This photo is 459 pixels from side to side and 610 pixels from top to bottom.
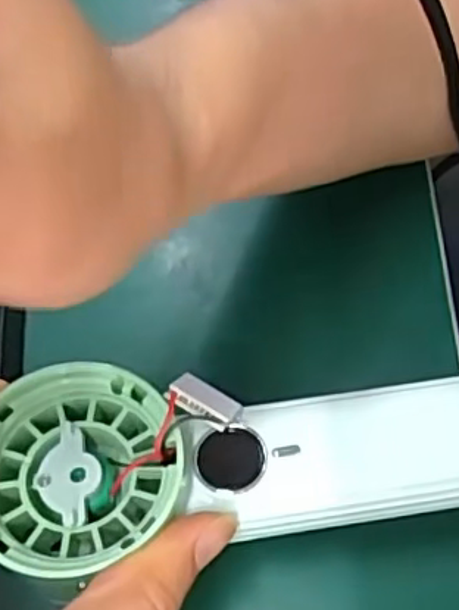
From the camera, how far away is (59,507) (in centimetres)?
23.4

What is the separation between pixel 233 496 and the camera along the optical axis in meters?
0.238

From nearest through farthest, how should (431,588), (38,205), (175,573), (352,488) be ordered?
(38,205)
(175,573)
(352,488)
(431,588)

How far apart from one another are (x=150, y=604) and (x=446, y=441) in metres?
0.100

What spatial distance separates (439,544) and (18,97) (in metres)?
0.208

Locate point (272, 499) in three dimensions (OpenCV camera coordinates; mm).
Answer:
(13, 57, 238)

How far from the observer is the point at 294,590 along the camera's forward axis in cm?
26.7

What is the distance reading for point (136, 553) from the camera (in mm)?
214

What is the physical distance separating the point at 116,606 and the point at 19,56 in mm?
134

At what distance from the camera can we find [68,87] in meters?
0.139

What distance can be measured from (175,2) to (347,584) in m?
0.289

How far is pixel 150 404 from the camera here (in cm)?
24.1

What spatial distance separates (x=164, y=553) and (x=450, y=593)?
0.107 meters

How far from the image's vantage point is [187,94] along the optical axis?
0.188 metres

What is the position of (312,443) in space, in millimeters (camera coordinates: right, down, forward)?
(25, 42, 245)

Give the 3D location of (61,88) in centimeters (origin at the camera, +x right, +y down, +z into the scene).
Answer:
(-2.8, -3.5, 13.8)

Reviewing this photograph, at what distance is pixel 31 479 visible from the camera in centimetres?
23.9

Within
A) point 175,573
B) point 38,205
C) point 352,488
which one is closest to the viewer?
point 38,205

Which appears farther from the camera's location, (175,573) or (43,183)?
(175,573)

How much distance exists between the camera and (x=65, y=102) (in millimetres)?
138

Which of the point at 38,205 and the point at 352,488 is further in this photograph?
the point at 352,488
